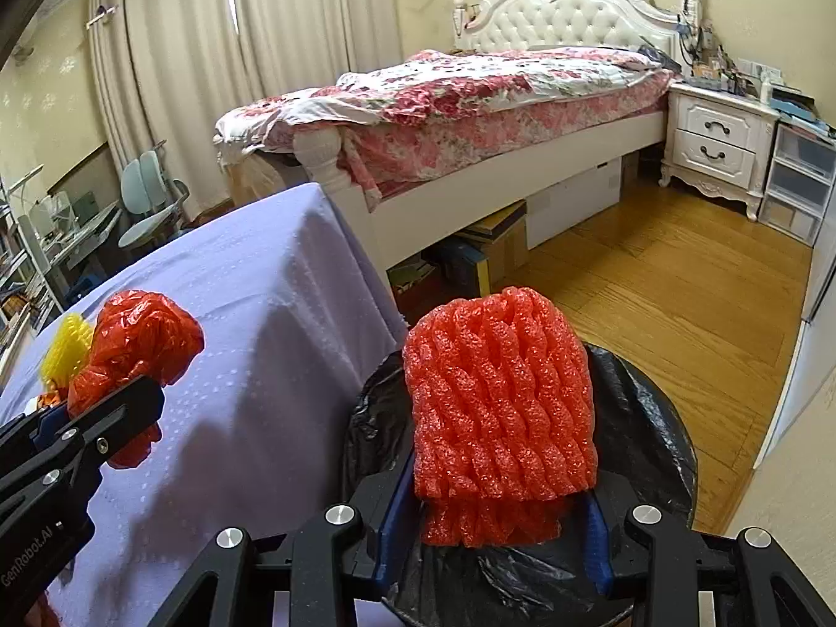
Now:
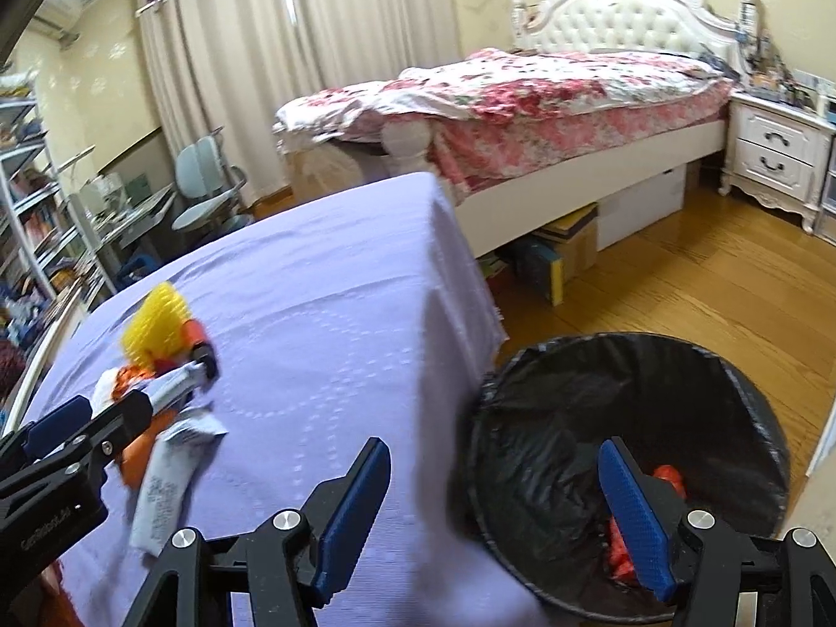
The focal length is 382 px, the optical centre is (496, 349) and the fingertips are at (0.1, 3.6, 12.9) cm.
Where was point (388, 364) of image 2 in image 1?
[216, 387]
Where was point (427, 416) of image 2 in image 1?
[256, 436]
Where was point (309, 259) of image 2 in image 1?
[194, 280]
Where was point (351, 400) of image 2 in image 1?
[185, 422]
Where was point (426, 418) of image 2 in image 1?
[254, 438]
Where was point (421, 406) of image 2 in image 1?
[240, 428]
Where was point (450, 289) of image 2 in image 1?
[318, 302]
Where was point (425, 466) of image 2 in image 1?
[254, 490]
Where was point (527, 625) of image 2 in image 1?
out of view
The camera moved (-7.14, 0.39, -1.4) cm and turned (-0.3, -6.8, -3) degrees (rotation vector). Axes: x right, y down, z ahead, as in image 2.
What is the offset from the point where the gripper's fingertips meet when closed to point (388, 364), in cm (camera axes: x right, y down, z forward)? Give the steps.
Same point in image 1: (216, 387)
Lens distortion: too large to triangulate
Depth ≈ 19.2 cm
Right of the camera ≈ -5.6 cm
Down from the camera ≈ 0.8 cm
Offset = (right, down, depth) − fingertips = (-5.6, 0.8, 19.2) − (0.1, 3.6, 12.9) = (-5.7, -2.8, 6.3) cm
Would closing now pinch that exact spot? no
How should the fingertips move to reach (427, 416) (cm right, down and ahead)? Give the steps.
Same point in image 1: (256, 436)
Lens distortion: too large to triangulate
Depth ≈ 17.7 cm
Right of the camera = (x − centre x) × depth ÷ focal length = (427 − 496) × 17.7 ÷ 382 = -3.2 cm
Down from the camera = (y − centre y) × depth ÷ focal length = (416 − 349) × 17.7 ÷ 382 = 3.1 cm
Offset = (right, down, depth) − fingertips = (-3.2, 3.1, 17.7) − (0.1, 3.6, 12.9) = (-3.3, -0.5, 4.8) cm
Would closing now pinch that exact spot? no
